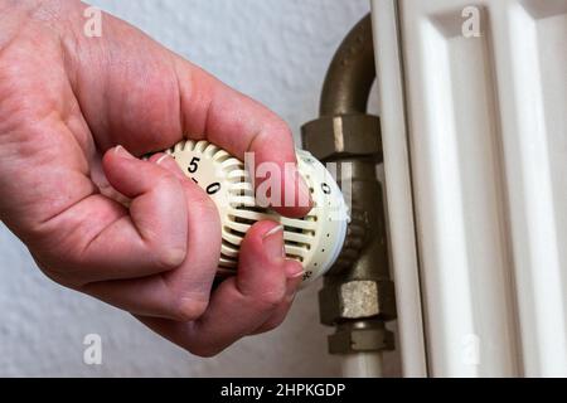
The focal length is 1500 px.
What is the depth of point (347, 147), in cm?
63.5
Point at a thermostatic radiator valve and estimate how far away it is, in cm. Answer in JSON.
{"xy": [246, 210], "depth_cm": 51.9}
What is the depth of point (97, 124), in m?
0.562
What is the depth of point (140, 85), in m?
0.551
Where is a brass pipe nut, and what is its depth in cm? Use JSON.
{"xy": [343, 136], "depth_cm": 63.4}
